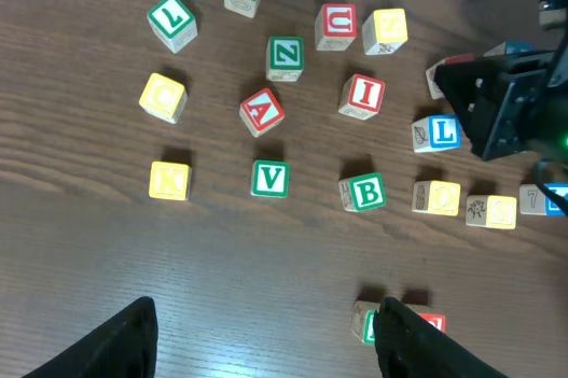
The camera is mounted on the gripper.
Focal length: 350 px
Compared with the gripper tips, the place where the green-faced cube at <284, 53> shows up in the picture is higher.
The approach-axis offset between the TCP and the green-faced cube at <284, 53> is 25.8 centimetres.
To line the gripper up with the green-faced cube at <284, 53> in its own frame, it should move 1.8 centimetres to the right and 4.8 centimetres up.
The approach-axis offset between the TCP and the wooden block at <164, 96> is 22.9 centimetres.
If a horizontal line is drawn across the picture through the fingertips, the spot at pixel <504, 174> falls above it.
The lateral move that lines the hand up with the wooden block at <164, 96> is 8.3 centimetres to the left.
